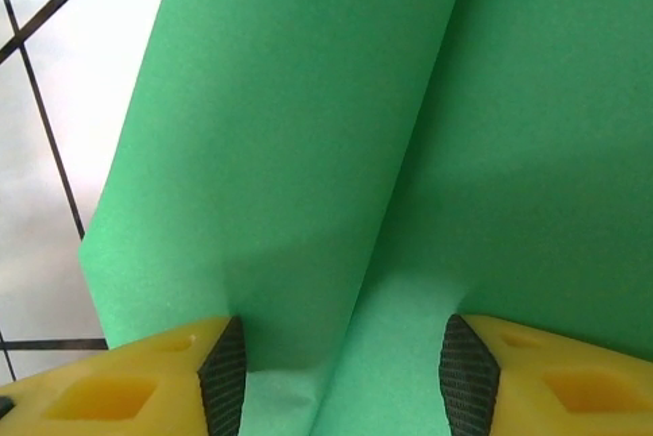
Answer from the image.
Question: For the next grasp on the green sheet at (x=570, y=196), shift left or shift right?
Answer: right

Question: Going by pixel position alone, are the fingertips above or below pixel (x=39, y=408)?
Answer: above

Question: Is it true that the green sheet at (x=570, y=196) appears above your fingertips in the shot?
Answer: yes

